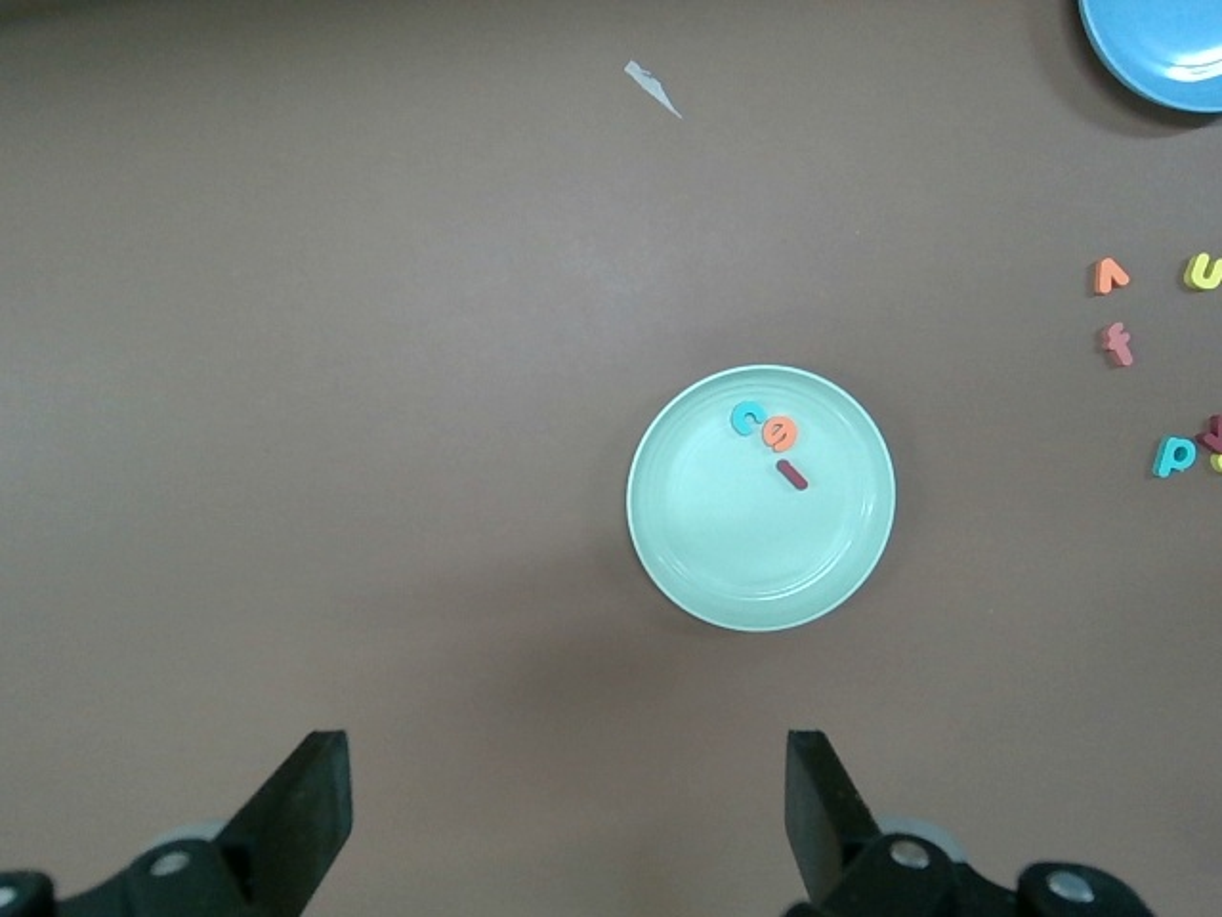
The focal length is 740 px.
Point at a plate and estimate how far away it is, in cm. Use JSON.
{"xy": [753, 553], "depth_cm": 56.2}
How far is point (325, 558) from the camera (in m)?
0.565
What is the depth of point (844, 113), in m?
0.537
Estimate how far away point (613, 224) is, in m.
0.543
